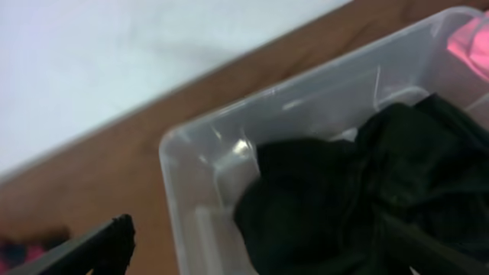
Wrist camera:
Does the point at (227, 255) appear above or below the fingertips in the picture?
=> Below
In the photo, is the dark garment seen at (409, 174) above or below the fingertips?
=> Above
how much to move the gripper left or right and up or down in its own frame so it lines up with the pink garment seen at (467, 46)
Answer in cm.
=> Right 24.9 centimeters / up 4.3 centimeters
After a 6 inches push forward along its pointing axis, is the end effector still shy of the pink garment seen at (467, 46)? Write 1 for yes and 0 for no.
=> 1
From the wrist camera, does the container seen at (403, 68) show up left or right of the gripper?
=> Right
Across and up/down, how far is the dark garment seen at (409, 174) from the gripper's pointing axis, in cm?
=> Right 18.8 centimeters / down 9.0 centimeters
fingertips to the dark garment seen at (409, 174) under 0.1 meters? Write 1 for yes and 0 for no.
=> 0
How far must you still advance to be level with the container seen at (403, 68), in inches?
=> 10.6 inches
